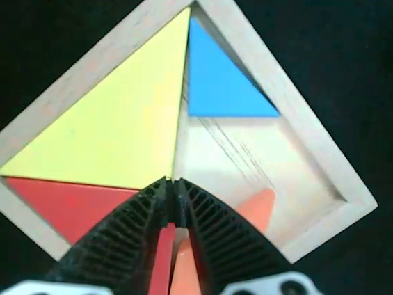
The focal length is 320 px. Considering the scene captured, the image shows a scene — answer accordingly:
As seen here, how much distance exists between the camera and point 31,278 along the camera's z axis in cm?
14.8

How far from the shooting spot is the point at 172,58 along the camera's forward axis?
122 millimetres

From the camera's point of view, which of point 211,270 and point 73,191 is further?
point 73,191

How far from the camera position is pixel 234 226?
0.332 ft

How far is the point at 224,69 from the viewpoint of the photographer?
122 mm

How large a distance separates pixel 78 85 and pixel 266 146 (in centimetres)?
8.0

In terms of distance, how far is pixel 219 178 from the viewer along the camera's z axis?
0.138 meters

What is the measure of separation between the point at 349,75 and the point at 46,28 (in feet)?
0.396

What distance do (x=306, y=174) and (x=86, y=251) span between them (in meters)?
0.094

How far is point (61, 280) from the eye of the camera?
0.260 ft

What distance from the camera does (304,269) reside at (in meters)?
0.153

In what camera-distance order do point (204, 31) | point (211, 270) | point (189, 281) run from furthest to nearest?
1. point (189, 281)
2. point (204, 31)
3. point (211, 270)

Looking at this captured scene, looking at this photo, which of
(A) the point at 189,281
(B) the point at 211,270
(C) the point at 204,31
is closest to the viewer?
(B) the point at 211,270

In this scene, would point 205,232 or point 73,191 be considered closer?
point 205,232

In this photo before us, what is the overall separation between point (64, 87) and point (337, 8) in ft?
0.359

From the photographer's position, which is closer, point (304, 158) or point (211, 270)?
point (211, 270)

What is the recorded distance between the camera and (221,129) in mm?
132

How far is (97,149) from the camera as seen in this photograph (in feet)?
0.424

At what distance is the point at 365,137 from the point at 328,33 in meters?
0.047

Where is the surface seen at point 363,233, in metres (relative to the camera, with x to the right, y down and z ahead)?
(0.078, 0.040, 0.149)

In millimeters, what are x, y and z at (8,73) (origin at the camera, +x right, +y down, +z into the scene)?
(-75, -29, 125)

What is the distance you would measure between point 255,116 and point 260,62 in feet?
0.070

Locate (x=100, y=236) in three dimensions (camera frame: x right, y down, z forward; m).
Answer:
(-0.029, 0.027, 0.095)
